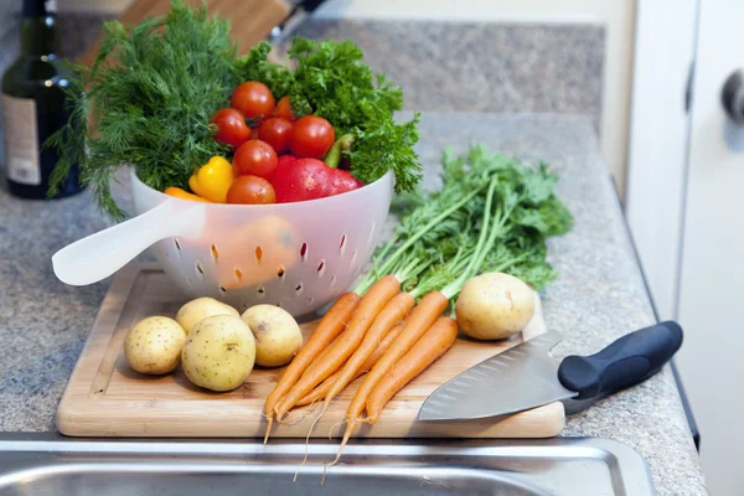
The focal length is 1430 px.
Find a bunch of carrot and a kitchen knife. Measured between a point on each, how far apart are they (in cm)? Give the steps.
Bunch of carrot: pixel (413, 290), depth ≈ 133.2 cm
Kitchen knife: pixel (552, 376), depth ≈ 119.1 cm
Offset across the image ≈ 13.0 cm
Depth offset = 133.2 − 119.1 = 14.1 cm
Distance = √(offset across the image² + depth offset²) = √(13.0² + 14.1²) = 19.2 cm
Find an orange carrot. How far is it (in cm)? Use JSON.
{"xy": [394, 356], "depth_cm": 121.4}
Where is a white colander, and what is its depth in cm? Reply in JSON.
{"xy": [243, 247], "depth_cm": 122.6}
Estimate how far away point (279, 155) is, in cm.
128.9
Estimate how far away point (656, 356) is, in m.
1.228
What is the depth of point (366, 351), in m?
1.221
